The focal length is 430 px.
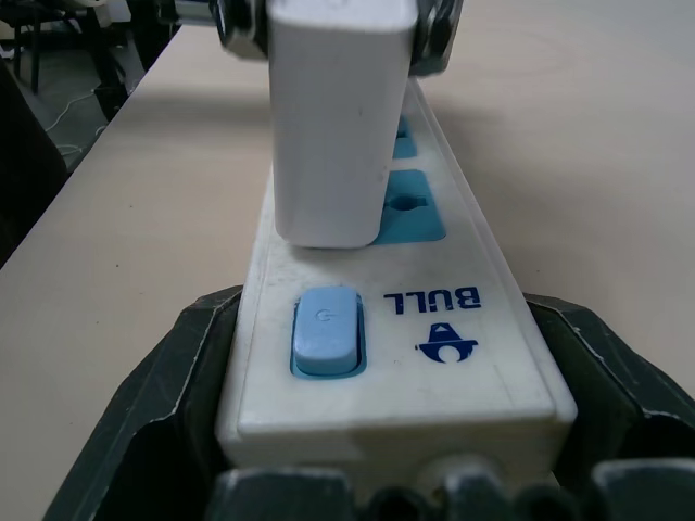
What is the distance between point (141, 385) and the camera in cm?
6.2

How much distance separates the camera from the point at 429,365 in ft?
0.224

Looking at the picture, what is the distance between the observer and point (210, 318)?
2.99 inches

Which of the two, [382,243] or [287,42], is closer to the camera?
[287,42]

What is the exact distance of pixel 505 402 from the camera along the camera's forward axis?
6.3cm

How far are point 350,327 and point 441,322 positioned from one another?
0.63 inches

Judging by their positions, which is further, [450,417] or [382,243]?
[382,243]

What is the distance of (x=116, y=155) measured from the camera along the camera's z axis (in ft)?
0.694

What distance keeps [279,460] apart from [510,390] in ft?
0.119

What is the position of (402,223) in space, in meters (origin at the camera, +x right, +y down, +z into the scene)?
(0.014, -0.008, 0.096)

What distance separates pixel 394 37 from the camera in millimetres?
65

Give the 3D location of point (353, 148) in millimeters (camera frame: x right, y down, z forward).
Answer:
(2, -19, 74)

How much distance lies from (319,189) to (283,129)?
13mm

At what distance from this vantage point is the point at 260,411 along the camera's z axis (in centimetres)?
6.3

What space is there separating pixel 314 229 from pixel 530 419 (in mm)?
50

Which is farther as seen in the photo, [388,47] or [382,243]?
[382,243]

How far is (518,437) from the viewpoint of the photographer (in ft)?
0.208

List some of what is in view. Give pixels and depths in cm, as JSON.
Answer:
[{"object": "white charger", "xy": [338, 121], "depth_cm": 7.0}, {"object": "blue socket", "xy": [416, 207], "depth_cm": 10.1}]
